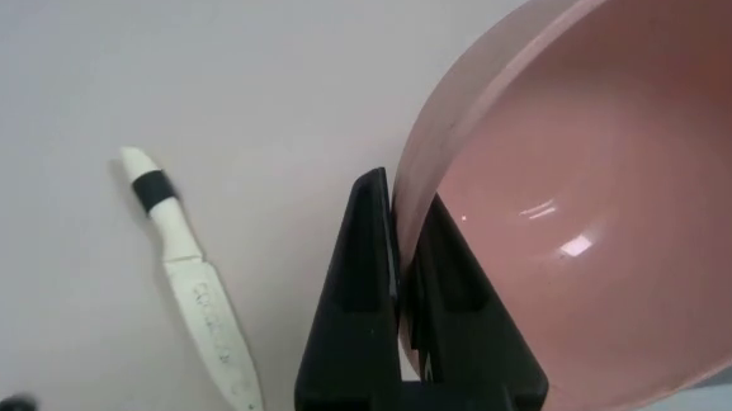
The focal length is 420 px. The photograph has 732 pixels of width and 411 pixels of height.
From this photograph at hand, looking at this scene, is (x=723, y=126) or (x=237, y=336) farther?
(x=237, y=336)

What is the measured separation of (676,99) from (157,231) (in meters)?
0.273

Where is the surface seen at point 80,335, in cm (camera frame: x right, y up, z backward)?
(-15.6, -7.1, -22.1)

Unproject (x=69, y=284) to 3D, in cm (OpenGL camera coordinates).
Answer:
(-17.1, -4.6, -23.4)

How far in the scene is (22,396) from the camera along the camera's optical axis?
0.200 meters

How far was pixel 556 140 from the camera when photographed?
0.147 m

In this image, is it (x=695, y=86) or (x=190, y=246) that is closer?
(x=695, y=86)

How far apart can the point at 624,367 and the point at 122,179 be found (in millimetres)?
300

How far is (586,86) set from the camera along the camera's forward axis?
0.135 metres

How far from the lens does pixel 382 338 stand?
0.069 meters

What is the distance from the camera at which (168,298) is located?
243 millimetres

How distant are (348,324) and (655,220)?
0.137 m

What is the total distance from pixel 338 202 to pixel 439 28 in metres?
0.290

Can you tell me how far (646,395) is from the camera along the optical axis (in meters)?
0.132

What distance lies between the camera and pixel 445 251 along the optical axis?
0.088 m

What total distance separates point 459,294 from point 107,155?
294 millimetres

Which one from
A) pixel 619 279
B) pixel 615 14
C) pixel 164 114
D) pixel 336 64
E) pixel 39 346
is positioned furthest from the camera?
pixel 336 64

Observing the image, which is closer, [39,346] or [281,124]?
[39,346]

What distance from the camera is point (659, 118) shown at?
0.462 feet

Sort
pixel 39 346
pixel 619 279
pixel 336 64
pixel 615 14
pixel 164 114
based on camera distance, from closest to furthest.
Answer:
pixel 615 14, pixel 619 279, pixel 39 346, pixel 164 114, pixel 336 64

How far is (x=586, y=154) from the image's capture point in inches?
5.94

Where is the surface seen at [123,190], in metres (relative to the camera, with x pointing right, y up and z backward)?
(-0.163, 0.010, -0.275)

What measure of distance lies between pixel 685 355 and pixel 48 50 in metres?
0.449
